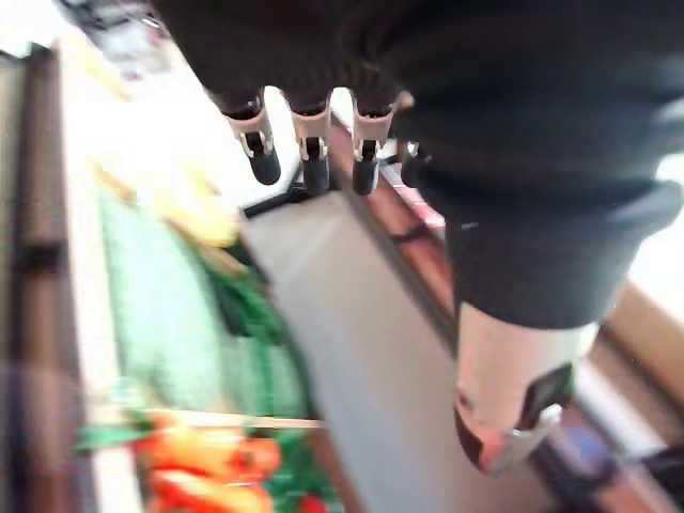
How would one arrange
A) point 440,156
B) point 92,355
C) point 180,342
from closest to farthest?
point 440,156, point 92,355, point 180,342

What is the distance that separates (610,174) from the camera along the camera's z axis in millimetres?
54

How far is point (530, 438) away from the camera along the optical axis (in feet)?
0.35

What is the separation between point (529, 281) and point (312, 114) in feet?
0.39

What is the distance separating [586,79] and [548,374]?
2.65 inches

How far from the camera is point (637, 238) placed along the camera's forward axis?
0.206 ft

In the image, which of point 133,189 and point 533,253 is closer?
point 533,253

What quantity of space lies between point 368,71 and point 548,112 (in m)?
0.04

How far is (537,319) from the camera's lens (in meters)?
0.07

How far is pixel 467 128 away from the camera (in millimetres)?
59

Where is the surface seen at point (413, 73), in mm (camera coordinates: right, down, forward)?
(12, -36, 61)

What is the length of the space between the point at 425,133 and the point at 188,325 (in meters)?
0.43

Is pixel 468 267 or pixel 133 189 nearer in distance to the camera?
pixel 468 267

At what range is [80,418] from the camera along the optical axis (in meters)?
0.22

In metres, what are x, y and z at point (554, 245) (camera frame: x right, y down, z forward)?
(0.040, -0.004, 0.064)

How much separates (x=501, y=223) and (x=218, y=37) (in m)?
0.07

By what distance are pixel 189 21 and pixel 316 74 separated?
28 mm

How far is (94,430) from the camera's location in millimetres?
216

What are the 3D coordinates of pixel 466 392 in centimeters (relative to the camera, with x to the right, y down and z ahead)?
(3.6, 4.0, 10.2)

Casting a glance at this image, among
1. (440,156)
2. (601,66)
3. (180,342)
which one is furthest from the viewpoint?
(180,342)

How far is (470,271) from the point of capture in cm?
7.5

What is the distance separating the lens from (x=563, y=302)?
6.8cm
